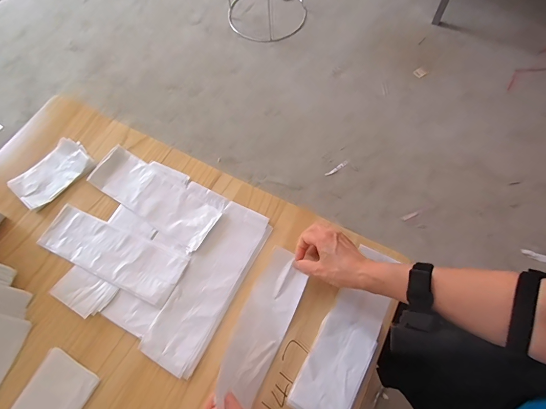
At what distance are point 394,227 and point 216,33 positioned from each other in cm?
101.6

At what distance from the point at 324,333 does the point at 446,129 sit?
3.264 ft

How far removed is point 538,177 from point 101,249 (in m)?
1.218

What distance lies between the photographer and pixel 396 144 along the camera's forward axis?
1126 mm

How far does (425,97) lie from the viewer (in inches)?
47.49

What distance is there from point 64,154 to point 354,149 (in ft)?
2.772

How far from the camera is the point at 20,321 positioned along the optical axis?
1.591ft

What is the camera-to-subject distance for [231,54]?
1275 millimetres

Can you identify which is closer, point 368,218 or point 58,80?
point 368,218

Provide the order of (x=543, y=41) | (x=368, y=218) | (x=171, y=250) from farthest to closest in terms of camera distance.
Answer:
(x=543, y=41) → (x=368, y=218) → (x=171, y=250)

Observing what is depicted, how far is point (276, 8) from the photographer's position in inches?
54.05

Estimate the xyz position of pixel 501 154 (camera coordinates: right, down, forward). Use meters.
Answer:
(0.736, -0.162, 1.065)

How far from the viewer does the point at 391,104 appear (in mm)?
1188

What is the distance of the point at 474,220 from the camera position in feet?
3.311

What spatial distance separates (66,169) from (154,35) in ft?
3.215

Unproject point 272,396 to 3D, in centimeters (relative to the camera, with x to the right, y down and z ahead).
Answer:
(-0.1, 26.2, 45.1)

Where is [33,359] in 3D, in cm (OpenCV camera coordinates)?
(-33.9, 21.9, 46.6)

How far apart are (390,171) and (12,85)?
144.3 cm

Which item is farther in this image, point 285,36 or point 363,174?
point 285,36

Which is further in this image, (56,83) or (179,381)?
(56,83)

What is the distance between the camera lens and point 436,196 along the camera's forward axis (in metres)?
1.054

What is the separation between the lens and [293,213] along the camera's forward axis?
21.72 inches

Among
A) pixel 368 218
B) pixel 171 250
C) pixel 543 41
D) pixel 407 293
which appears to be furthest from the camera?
pixel 543 41
